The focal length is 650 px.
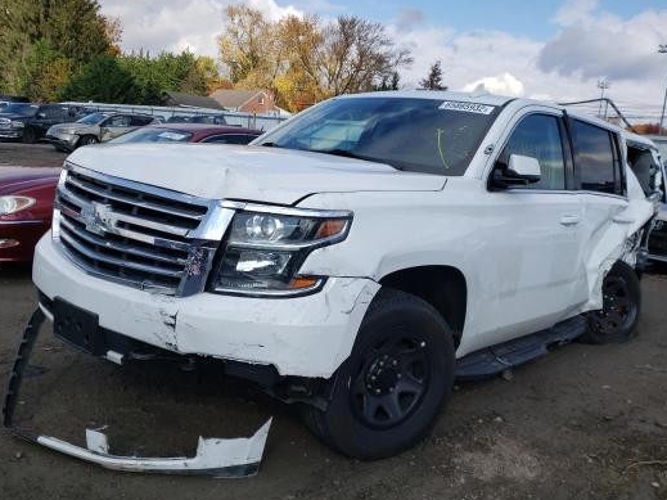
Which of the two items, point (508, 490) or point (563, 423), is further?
point (563, 423)

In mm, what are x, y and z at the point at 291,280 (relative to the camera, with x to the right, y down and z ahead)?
(-168, 123, 2595)

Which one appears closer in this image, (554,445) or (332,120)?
(554,445)

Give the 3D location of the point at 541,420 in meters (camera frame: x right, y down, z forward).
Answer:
(1.24, 1.02, 3.84)

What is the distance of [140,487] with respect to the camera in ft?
9.24

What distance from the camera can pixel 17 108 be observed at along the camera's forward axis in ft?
90.6

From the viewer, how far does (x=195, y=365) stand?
8.93 feet

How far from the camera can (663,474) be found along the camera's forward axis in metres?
3.28

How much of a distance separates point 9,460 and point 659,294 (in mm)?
7146

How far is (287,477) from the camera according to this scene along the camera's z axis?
2.99m

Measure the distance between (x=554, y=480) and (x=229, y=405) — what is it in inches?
68.1

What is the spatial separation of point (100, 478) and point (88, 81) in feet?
161

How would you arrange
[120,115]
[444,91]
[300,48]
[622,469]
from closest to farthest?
[622,469] < [444,91] < [120,115] < [300,48]

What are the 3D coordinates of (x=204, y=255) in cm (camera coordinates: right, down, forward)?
(-51, 2, 258)

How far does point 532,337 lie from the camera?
4259 millimetres

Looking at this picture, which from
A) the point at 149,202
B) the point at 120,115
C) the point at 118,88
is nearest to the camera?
the point at 149,202

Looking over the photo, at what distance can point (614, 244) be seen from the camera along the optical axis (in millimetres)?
4797

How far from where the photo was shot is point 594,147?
185 inches

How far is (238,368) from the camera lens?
2.66 metres

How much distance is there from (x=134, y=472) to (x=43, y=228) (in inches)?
136

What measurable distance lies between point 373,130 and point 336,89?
64600mm

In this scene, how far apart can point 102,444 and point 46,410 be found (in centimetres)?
69

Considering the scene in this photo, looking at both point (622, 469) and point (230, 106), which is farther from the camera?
point (230, 106)
